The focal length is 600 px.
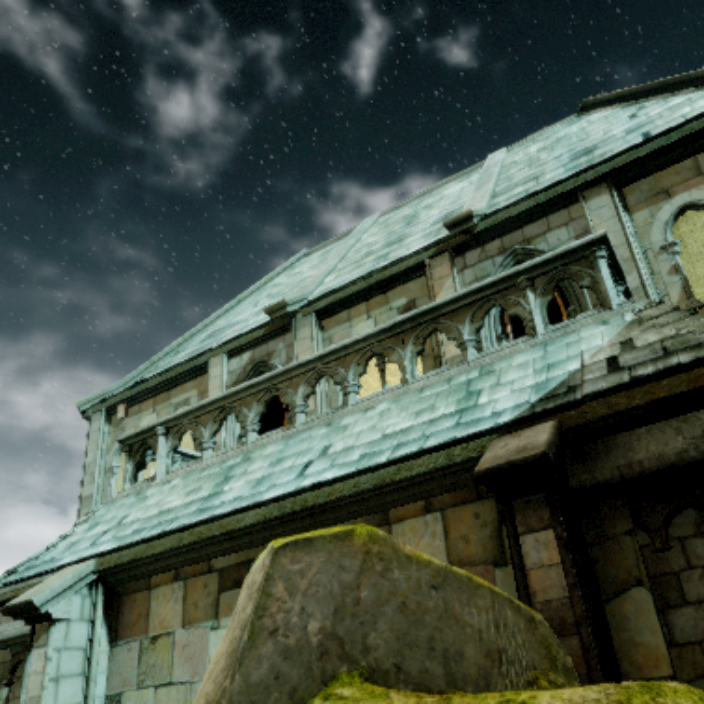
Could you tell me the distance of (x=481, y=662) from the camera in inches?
148

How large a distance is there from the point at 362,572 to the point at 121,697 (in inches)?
229

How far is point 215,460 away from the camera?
384 inches

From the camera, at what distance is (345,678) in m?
3.62

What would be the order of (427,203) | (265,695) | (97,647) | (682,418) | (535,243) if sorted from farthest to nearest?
1. (427,203)
2. (535,243)
3. (97,647)
4. (682,418)
5. (265,695)

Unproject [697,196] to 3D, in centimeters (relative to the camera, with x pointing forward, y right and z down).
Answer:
(929, 565, -252)

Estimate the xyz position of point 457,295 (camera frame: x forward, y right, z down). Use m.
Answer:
(8.28, 1.50, -0.77)

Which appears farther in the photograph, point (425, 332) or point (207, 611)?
point (425, 332)

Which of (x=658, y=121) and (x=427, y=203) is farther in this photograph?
(x=427, y=203)

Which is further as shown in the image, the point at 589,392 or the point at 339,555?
the point at 589,392

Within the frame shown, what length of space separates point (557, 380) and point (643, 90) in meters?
10.9

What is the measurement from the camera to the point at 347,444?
7676mm

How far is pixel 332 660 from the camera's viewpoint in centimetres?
372

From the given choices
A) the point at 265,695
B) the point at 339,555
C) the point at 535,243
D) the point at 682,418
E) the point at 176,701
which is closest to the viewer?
the point at 265,695

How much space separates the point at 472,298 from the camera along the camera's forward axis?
8.23 meters

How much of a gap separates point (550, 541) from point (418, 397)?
10.4 feet

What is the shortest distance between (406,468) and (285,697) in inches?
121

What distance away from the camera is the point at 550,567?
15.7ft

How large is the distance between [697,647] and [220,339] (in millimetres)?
13544

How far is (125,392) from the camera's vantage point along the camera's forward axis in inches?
640

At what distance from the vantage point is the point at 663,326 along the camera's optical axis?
233 inches

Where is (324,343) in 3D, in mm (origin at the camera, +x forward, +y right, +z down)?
(12982, -516, -130)

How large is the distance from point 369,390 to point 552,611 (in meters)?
19.3
